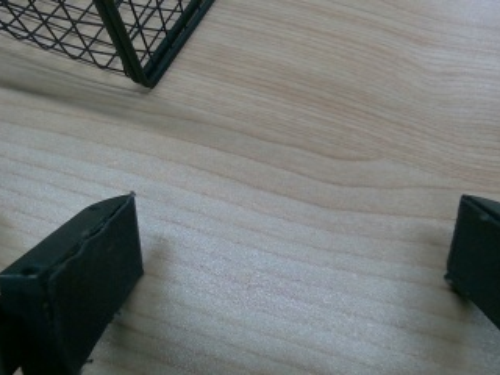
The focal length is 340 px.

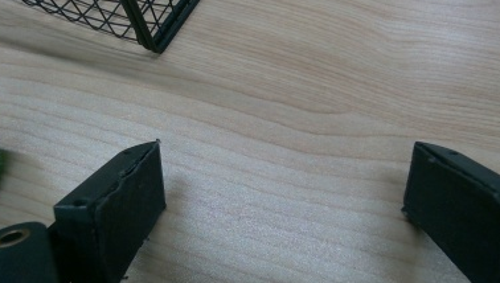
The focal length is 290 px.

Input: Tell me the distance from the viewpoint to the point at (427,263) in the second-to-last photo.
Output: about 9.5 centimeters
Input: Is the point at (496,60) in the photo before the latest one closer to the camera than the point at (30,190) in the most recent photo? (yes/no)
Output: no
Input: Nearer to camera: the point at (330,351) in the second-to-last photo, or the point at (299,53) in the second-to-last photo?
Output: the point at (330,351) in the second-to-last photo
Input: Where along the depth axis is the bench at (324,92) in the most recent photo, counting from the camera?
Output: about 11.9 centimeters
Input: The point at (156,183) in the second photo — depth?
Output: about 8.2 centimeters
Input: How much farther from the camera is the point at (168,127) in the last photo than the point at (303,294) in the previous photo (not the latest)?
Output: 2.1 centimeters
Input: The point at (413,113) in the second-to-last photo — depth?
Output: about 12.0 centimeters
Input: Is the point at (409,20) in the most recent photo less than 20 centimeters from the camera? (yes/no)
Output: yes
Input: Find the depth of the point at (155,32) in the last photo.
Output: about 13.8 centimeters
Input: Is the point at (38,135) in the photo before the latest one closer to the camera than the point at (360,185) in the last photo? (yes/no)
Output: no
